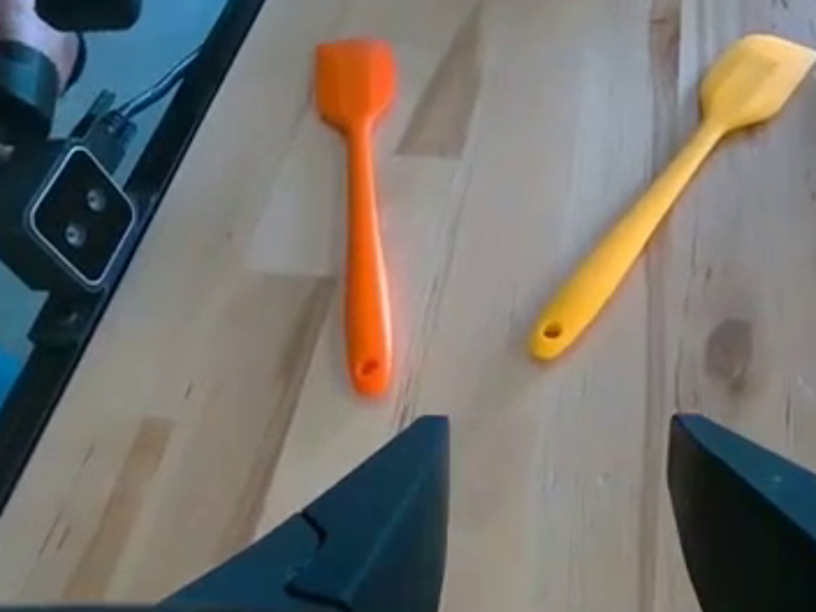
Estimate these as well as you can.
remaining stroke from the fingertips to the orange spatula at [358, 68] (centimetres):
28.9
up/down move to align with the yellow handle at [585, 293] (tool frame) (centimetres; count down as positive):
3.6
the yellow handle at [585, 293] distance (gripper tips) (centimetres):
17.6
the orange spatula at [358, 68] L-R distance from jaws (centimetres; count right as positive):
-8.0
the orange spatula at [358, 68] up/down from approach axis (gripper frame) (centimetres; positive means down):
-3.9
